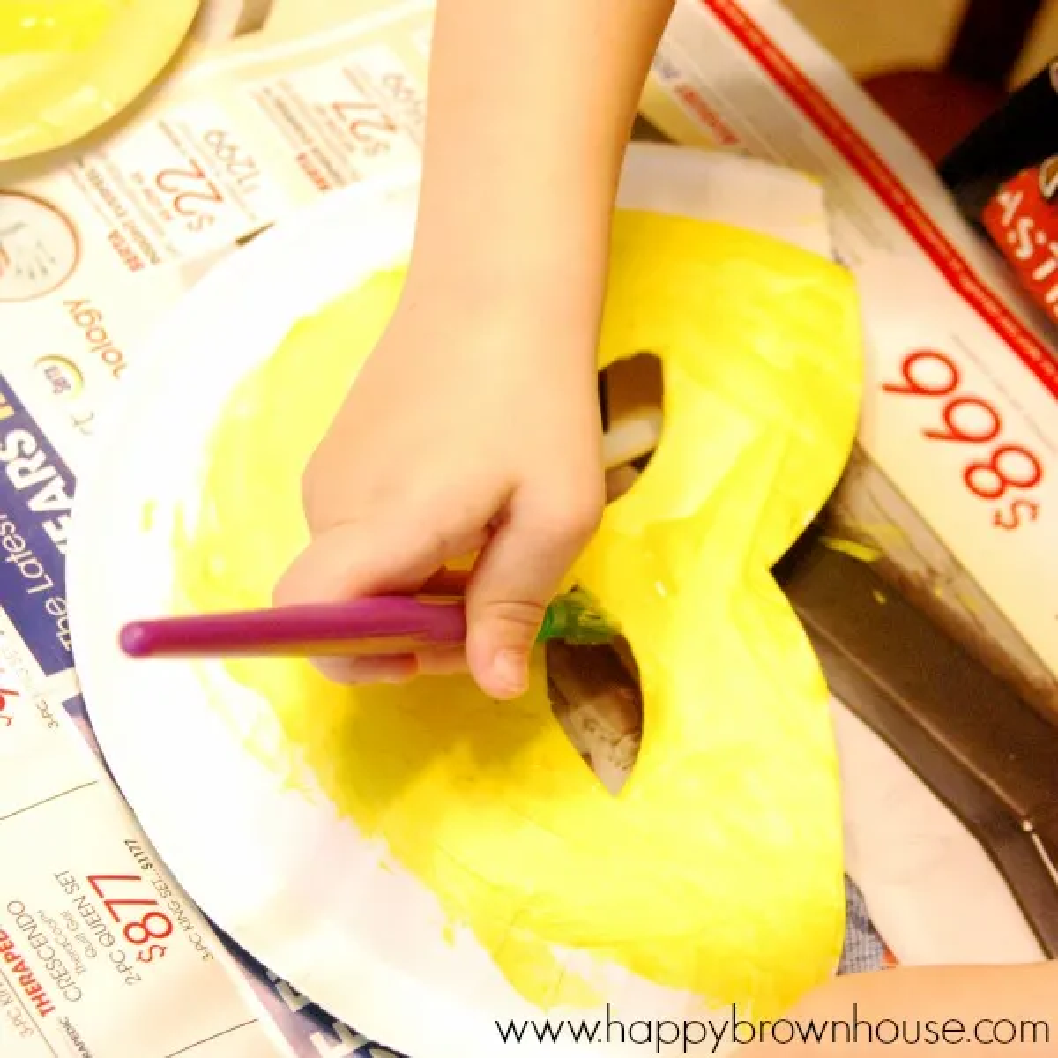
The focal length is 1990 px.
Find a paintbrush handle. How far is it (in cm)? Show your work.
Pixel: (300, 632)
Opposite edges: (120, 639), (462, 621)
Apparent size = √((462 - 120)² + (639 - 621)²) = 342 px
True size ≈ 7.0 cm
Distance from the camera = focal length · true size / apparent size = 1990 · 7.0 / 342 = 40.7 cm
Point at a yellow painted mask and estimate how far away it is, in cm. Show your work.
Pixel: (685, 621)
Opposite edges: (600, 995), (621, 212)
Apparent size = √((621 - 600)² + (995 - 212)²) = 783 px
True size ≈ 20.1 cm
Distance from the camera = focal length · true size / apparent size = 1990 · 20.1 / 783 = 51.1 cm
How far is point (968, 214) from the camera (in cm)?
61.6
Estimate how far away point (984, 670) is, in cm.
54.4
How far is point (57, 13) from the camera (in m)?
0.61
